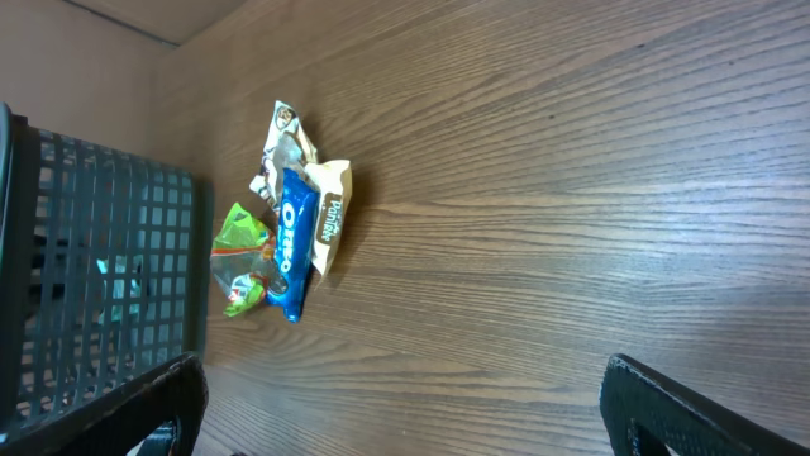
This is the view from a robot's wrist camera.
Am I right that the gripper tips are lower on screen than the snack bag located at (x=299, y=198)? yes
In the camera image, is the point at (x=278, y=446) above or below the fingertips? below
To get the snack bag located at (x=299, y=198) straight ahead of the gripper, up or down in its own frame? down
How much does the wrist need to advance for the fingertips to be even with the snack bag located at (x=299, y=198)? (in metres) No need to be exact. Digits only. 0.37
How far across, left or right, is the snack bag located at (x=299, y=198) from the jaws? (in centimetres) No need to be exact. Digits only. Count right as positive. -12
